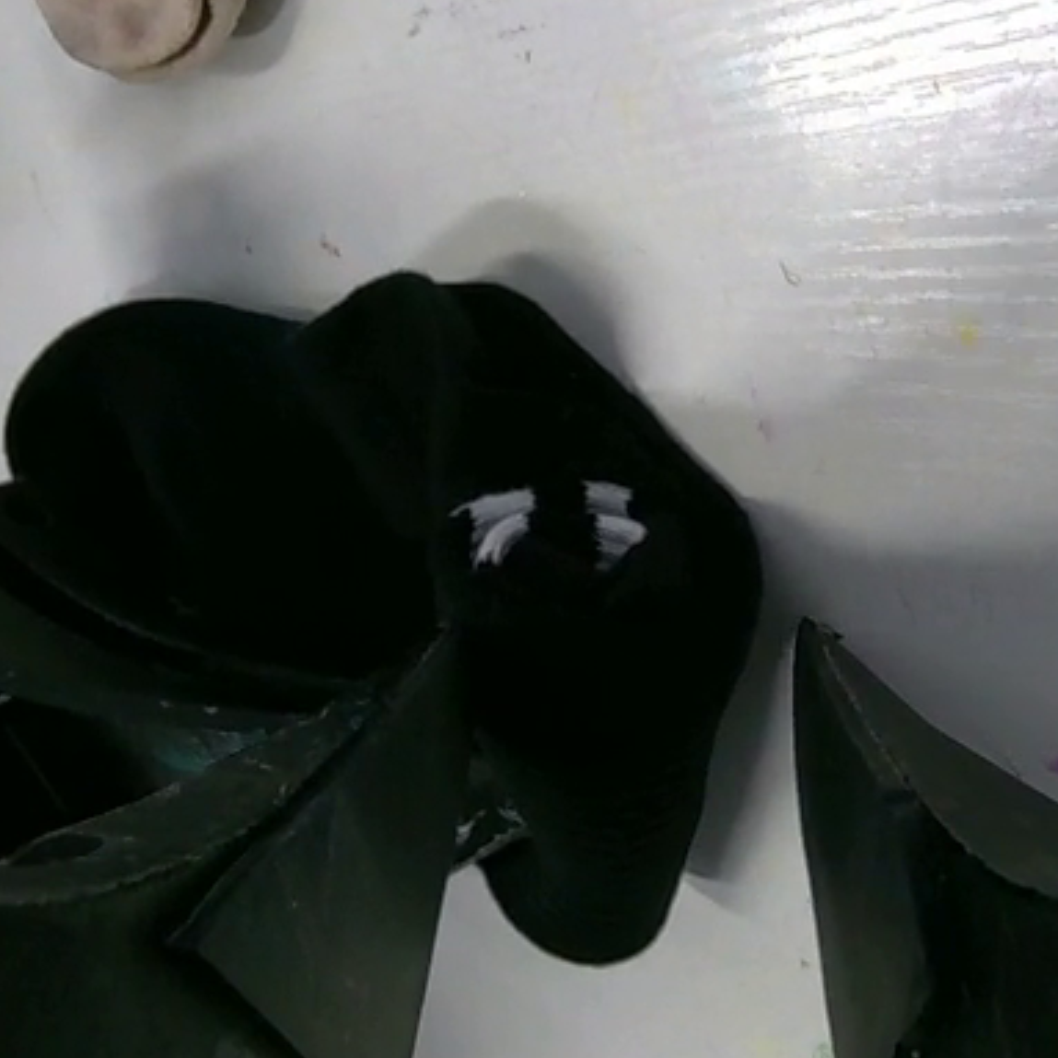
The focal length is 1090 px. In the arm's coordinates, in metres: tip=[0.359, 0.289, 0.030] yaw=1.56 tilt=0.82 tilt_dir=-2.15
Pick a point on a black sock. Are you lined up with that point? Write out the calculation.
Black sock: pixel (316, 446)
Spot straight below the gripper: (629, 656)
Gap right in the picture ≈ -0.079 m
Gap up in the picture ≈ 0.008 m
Picture right, in the arm's axes = (cos(yaw), sin(yaw)) = (cos(1.56), sin(1.56)) = (0.011, 1.000)
Picture up, in the arm's axes = (-sin(yaw), cos(yaw)) = (-1.000, 0.011)
Move = gap right × picture right + gap up × picture up = -0.079 × (0.011, 1.000) + 0.008 × (-1.000, 0.011) = (-0.009, -0.079) m
Goal = tip + move = (0.359, 0.289) + (-0.009, -0.079) = (0.350, 0.210) m
Length of the move = √((-0.009)² + (-0.079)²) = 0.080 m
Lined up (within 0.02 m)? 0.080 ≥ 0.02, so no
